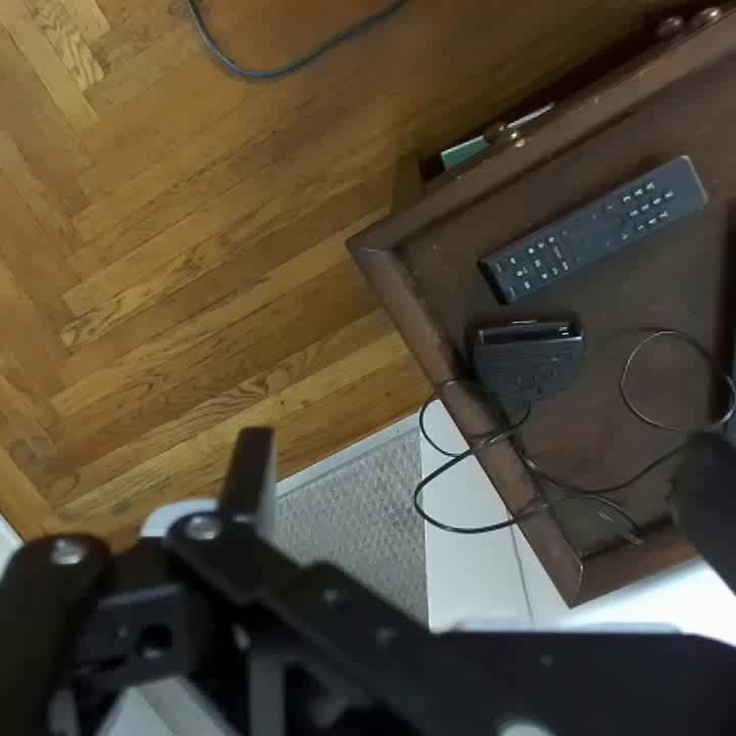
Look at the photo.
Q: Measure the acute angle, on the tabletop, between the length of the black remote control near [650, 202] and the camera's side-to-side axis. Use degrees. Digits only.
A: 31
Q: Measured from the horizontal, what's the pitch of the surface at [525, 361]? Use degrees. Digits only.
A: 1
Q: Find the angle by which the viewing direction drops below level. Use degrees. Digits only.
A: 67
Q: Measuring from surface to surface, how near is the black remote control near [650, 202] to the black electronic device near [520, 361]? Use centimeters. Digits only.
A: 2
